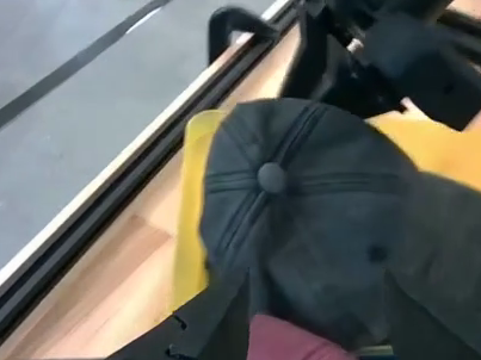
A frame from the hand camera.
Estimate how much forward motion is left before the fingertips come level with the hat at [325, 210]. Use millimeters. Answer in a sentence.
The fingertips would come level with the hat at [325, 210] after a forward move of 91 millimeters.
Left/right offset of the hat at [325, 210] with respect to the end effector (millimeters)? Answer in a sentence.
For the fingers to line up with the hat at [325, 210], the hand should shift 9 millimeters to the right.
